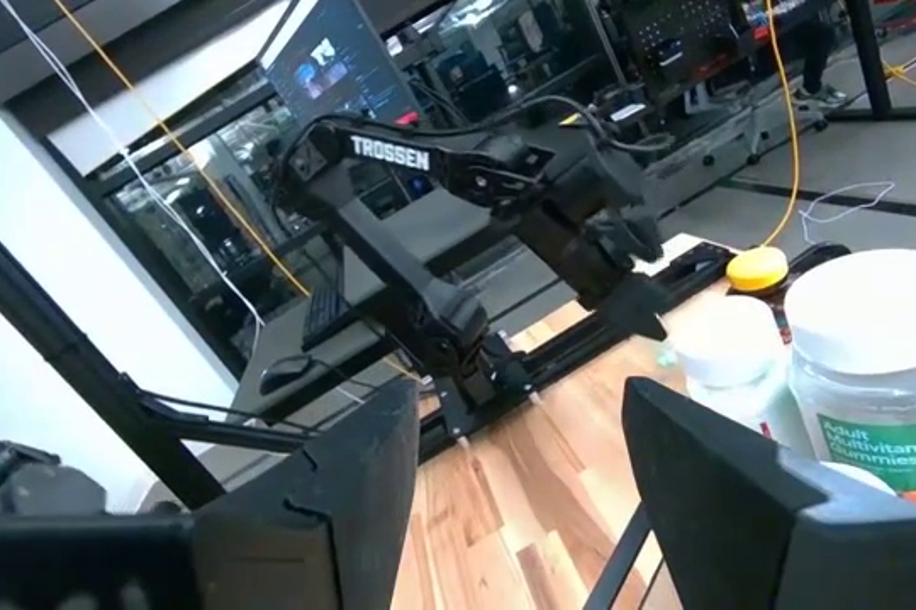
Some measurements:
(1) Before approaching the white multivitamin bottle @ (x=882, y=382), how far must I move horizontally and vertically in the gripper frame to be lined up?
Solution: Right by 12.0 cm; down by 3.0 cm.
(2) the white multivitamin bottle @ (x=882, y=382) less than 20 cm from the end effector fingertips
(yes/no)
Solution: Yes.
